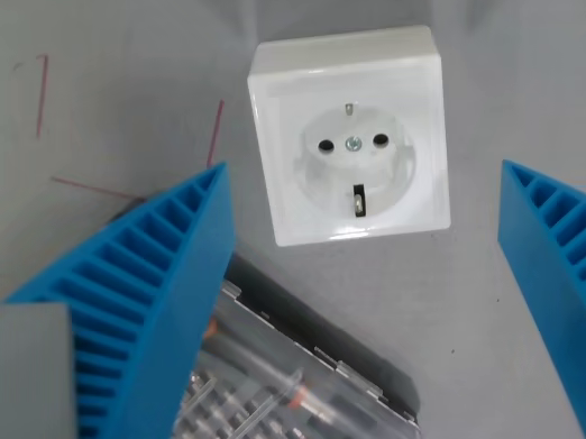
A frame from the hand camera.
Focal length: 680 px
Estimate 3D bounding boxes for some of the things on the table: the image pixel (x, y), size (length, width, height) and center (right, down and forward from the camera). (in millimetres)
1. white power socket: [350, 128]; [61, 60, 50]; [21, -32, 239] mm

